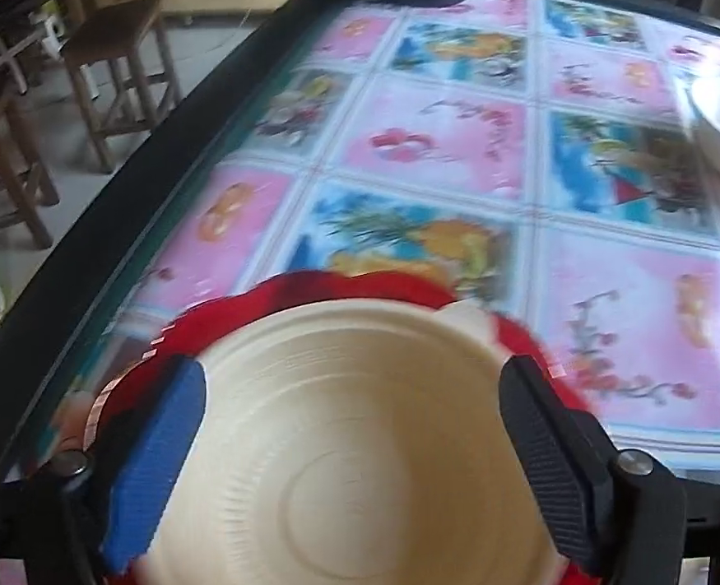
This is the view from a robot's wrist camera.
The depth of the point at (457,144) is 35 centimetres.
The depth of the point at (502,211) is 31 centimetres.
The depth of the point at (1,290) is 117 centimetres.
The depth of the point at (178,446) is 10 centimetres.
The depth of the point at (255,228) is 30 centimetres.
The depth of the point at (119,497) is 7 centimetres.
